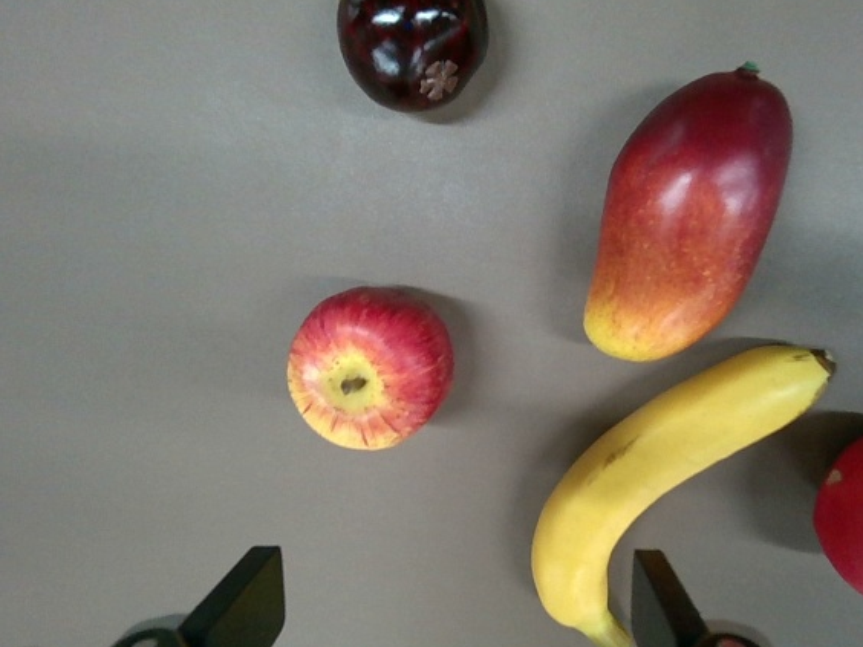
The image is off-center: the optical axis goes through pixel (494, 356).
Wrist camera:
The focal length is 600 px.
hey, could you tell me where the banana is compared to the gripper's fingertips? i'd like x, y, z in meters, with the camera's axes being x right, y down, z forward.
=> (0.119, -0.045, 0.091)
